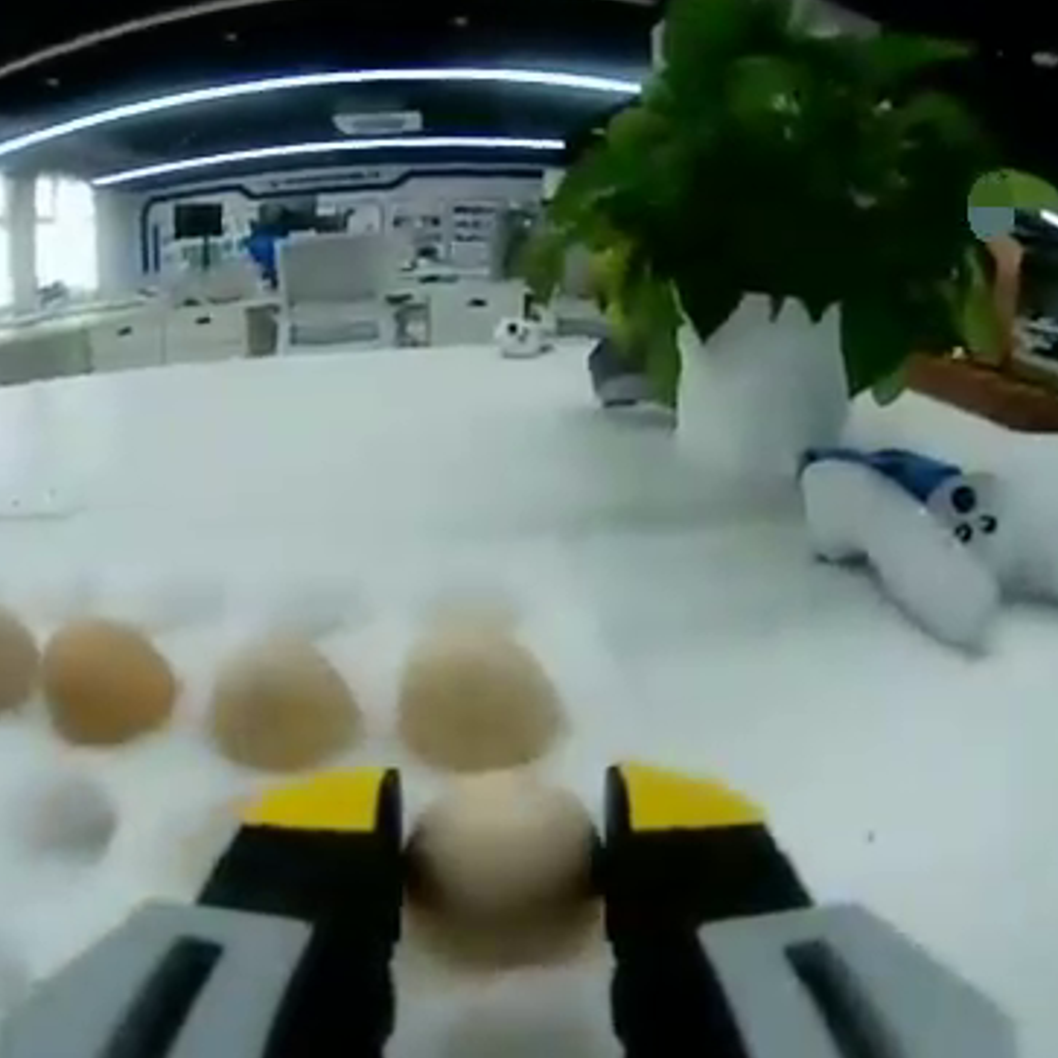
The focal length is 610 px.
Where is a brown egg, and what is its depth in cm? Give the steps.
Position in the image: (479, 703)
Opposite edges: (400, 698), (558, 698)
Size in pixels = 558 − 400 = 158 px
Actual size ≈ 3.6 cm
Distance from the camera = focal length × actual size ÷ size in pixels = 610 × 3.6 ÷ 158 = 13.9 cm
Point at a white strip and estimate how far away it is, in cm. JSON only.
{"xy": [330, 77], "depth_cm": 373.6}
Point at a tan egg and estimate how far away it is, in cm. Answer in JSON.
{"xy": [284, 712], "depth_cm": 12.7}
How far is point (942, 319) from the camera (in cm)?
26.9
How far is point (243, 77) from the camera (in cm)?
358.2
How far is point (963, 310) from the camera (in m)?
0.272
